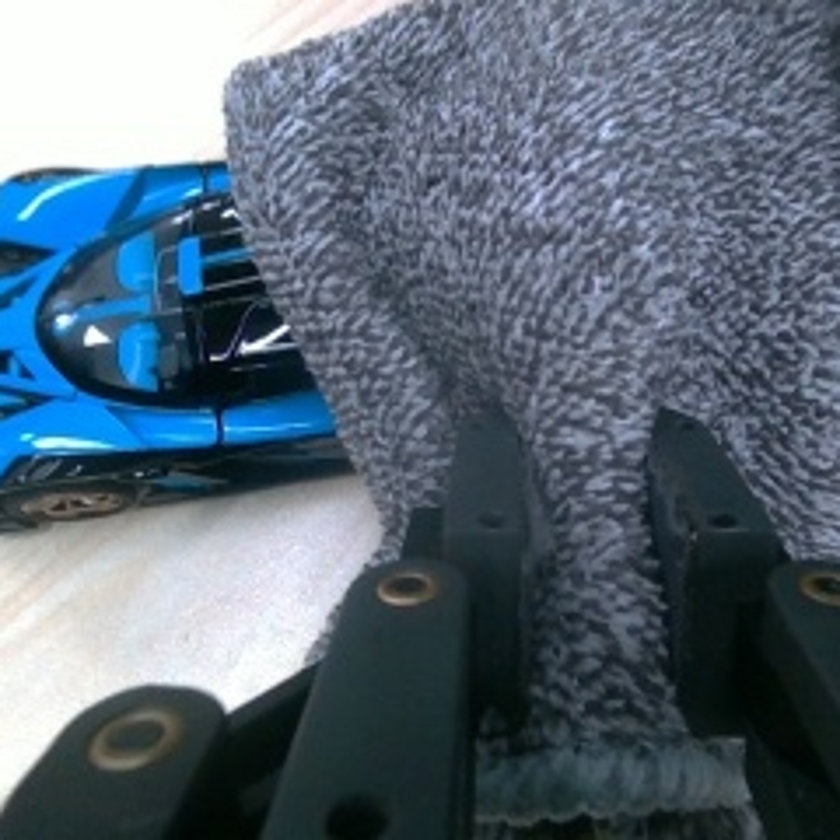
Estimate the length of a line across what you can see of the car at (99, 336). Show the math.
Actual span ≈ 6.8 cm
Endpoints: (66, 171), (135, 507)
Apparent span = √((135 - 66)² + (507 - 171)²) = 343 px
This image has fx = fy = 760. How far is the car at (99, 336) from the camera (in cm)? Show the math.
Depth = focal length × actual span / apparent span = 760 × 6.8 / 343 = 15.1 cm
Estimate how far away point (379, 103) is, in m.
0.112
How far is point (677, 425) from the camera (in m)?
0.094
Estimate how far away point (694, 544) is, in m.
0.074
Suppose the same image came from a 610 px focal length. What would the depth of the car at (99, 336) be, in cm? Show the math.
Depth = focal length × actual span / apparent span = 610 × 6.8 / 343 = 12.1 cm
